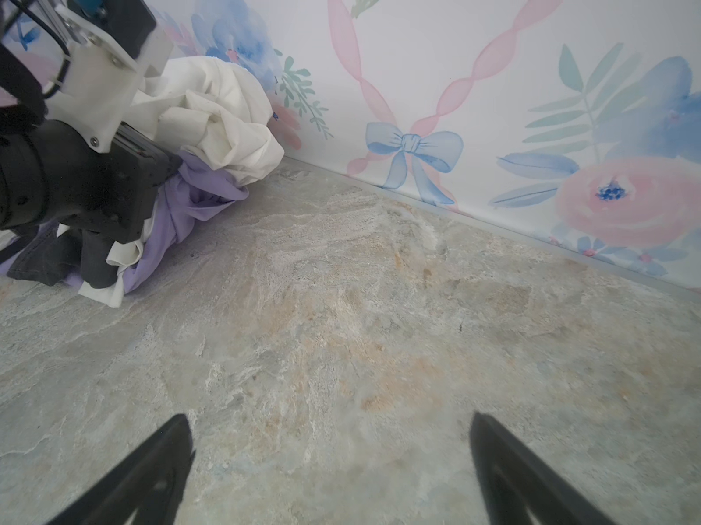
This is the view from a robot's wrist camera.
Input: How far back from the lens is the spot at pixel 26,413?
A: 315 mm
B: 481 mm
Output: A
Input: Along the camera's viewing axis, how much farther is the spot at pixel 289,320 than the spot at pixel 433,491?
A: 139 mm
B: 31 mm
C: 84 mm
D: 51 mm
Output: C
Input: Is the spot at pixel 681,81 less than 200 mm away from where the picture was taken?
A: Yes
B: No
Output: B
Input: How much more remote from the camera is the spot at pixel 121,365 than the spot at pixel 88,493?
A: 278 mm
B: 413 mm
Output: A
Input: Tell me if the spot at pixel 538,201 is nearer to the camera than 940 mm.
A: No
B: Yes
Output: B
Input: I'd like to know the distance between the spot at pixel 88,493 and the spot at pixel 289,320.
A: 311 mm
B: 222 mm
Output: A
